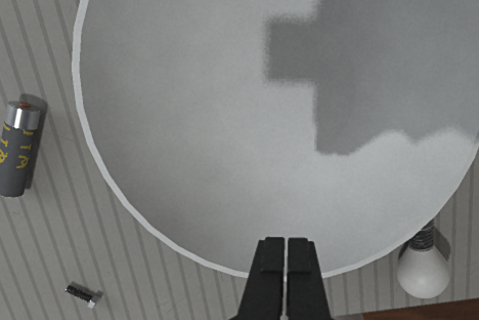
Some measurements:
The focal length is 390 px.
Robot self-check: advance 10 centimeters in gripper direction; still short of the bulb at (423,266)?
No
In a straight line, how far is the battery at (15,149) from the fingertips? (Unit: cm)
The gap from the gripper tips to the battery at (15,149) is around 16 centimeters.
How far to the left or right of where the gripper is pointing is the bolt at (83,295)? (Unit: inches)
The TCP must translate sideways to align with the bolt at (83,295), by 5 inches left.
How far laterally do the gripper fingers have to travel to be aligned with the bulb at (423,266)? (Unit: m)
Laterally, the bulb at (423,266) lies away from the gripper tips by 0.08 meters right.
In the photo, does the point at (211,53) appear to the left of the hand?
Yes
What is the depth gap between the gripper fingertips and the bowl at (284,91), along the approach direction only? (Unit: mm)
Along where the gripper points, the separation between its tips and the bowl at (284,91) is 89 millimeters.
